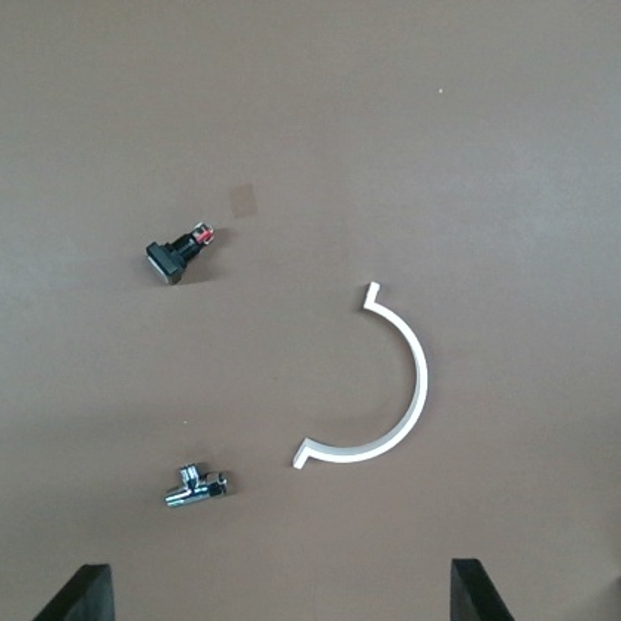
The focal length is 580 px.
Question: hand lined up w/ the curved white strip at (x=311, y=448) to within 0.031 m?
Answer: no

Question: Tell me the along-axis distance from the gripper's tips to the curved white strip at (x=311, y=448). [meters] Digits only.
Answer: 0.39

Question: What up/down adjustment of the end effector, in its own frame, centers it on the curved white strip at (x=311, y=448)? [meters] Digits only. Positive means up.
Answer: -0.06

